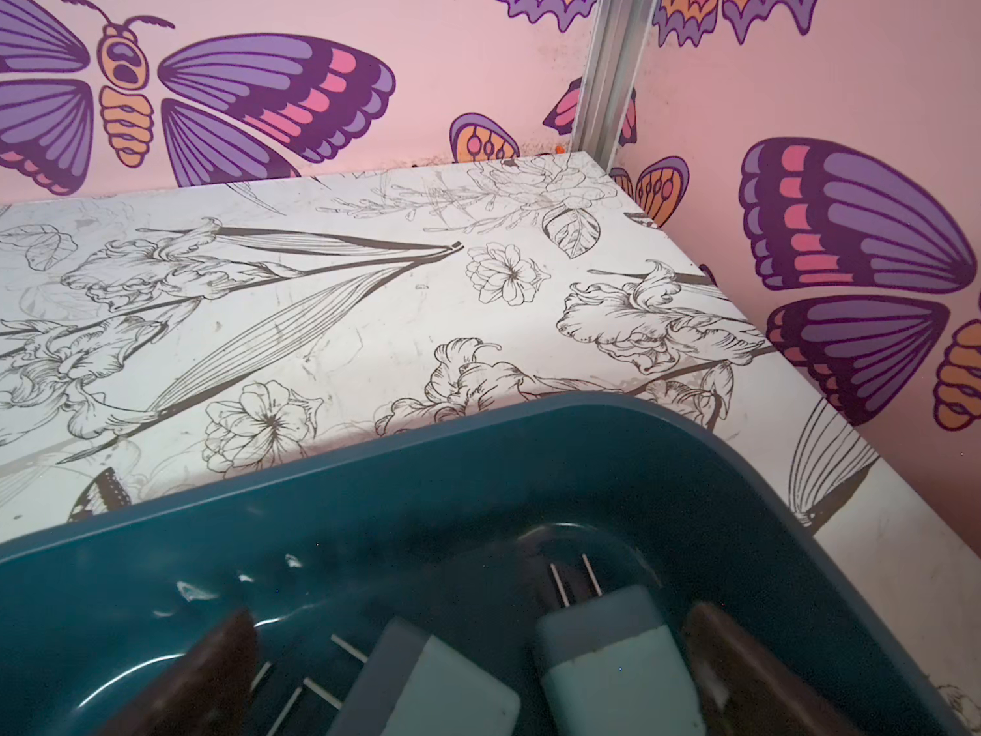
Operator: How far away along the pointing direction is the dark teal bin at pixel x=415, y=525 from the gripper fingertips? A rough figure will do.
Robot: Something like 6cm.
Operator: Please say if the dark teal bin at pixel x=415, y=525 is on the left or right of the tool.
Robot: Looks like left.
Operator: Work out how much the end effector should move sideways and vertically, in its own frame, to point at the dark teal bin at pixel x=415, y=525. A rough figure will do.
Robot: Move 2cm to the left and 3cm down.
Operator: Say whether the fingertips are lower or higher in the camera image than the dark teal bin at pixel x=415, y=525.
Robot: The fingertips are lower in the camera image.
